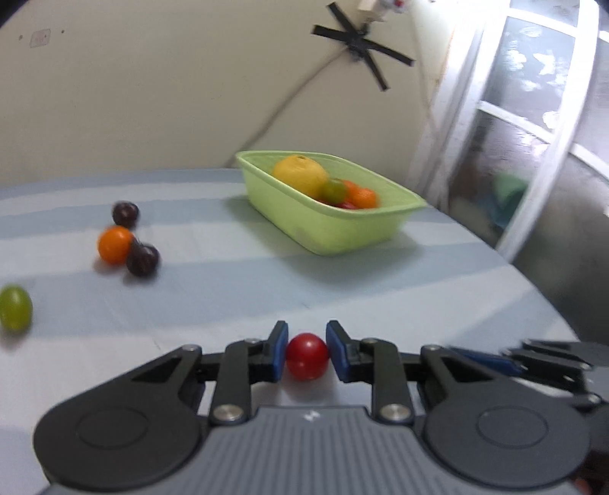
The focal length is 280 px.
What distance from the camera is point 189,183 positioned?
330 millimetres

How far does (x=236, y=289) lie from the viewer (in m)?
0.193

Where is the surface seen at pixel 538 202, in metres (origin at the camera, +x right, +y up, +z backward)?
(0.407, 0.106, -0.380)

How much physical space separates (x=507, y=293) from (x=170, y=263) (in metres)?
0.368

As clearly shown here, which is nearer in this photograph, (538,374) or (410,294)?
(538,374)

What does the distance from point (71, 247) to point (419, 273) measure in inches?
12.87

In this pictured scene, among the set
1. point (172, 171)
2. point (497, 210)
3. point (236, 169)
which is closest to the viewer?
point (172, 171)

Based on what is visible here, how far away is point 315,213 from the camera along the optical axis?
223 mm

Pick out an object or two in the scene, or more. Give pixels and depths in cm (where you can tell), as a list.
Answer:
- green grape (15, 307)
- small red fruit (306, 356): 12.9 cm
- green basket (338, 228): 22.8 cm
- orange fruit (113, 245): 16.5 cm

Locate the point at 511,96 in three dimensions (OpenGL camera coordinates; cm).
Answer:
(41.7, 34.4, -40.7)

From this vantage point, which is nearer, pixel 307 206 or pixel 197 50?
pixel 307 206

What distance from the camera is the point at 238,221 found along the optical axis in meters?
0.272

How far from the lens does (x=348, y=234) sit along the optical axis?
9.36 inches

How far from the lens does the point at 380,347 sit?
0.100 meters

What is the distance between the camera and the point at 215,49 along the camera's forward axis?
29.3 centimetres

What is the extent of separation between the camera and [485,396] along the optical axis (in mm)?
58

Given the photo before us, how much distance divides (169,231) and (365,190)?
0.713 feet

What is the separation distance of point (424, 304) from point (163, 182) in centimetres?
33.0
